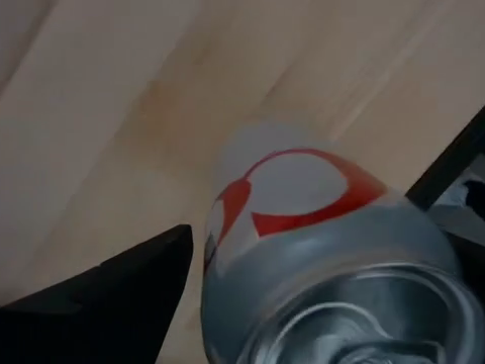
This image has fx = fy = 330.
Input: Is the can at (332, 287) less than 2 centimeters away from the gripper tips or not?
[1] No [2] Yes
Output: [1] No
